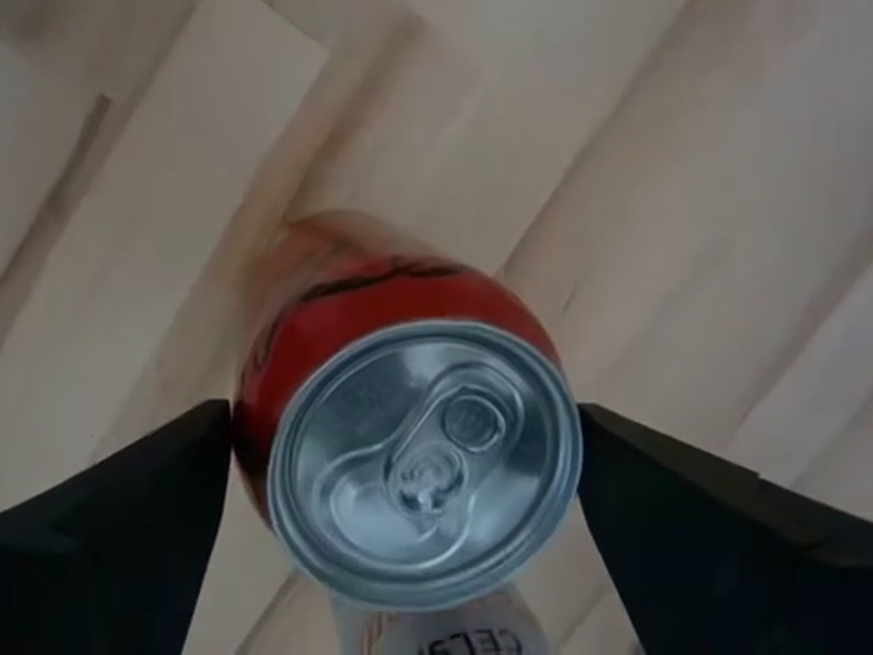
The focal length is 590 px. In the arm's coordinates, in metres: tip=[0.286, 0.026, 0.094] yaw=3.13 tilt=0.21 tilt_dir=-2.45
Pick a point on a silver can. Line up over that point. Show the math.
Silver can: pixel (421, 488)
Going straight down, the gripper lands at: (416, 435)
Error right in the picture ≈ -0.002 m
Error up in the picture ≈ -0.003 m
Picture right, in the arm's axes = (cos(yaw), sin(yaw)) = (cos(3.13), sin(3.13)) = (-1.000, 0.012)
Picture up, in the arm's axes = (-sin(yaw), cos(yaw)) = (-0.012, -1.000)
Move = error right · picture right + error up · picture up = -0.002 · (-1.000, 0.012) + (-0.003) · (-0.012, -1.000) = (0.002, 0.003) m
Goal = tip + move = (0.286, 0.026) + (0.002, 0.003) = (0.288, 0.029) m
Distance to move = √(0.002² + 0.003²) = 0.004 m
Lined up already (within 0.02 m)? 0.004 < 0.02, so yes
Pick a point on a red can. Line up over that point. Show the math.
Red can: pixel (408, 428)
Going straight down, the gripper lands at: (416, 435)
Error right in the picture ≈ -0.005 m
Error up in the picture ≈ 0.008 m
Picture right, in the arm's axes = (cos(yaw), sin(yaw)) = (cos(3.13), sin(3.13)) = (-1.000, 0.012)
Picture up, in the arm's axes = (-sin(yaw), cos(yaw)) = (-0.012, -1.000)
Move = error right · picture right + error up · picture up = -0.005 · (-1.000, 0.012) + 0.008 · (-0.012, -1.000) = (0.005, -0.008) m
Goal = tip + move = (0.286, 0.026) + (0.005, -0.008) = (0.291, 0.018) m
Distance to move = √(0.005² + (-0.008)²) = 0.009 m
Lined up already (within 0.02 m)? 0.009 < 0.02, so yes
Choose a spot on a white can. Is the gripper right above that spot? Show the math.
White can: pixel (490, 626)
Going straight down, the gripper lands at: (416, 435)
Error right in the picture ≈ 0.024 m
Error up in the picture ≈ -0.057 m
Picture right, in the arm's axes = (cos(yaw), sin(yaw)) = (cos(3.13), sin(3.13)) = (-1.000, 0.012)
Picture up, in the arm's axes = (-sin(yaw), cos(yaw)) = (-0.012, -1.000)
Move = error right · picture right + error up · picture up = 0.024 · (-1.000, 0.012) + (-0.057) · (-0.012, -1.000) = (-0.023, 0.057) m
Goal = tip + move = (0.286, 0.026) + (-0.023, 0.057) = (0.263, 0.083) m
Distance to move = √((-0.023)² + 0.057²) = 0.061 m
Lined up (within 0.02 m)? 0.061 ≥ 0.02, so no
